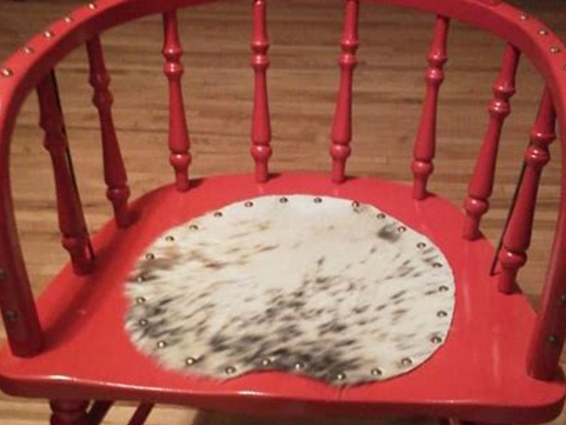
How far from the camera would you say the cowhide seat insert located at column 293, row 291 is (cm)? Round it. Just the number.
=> 147
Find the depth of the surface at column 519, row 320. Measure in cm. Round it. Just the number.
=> 143
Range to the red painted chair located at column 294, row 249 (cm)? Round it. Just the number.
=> 153
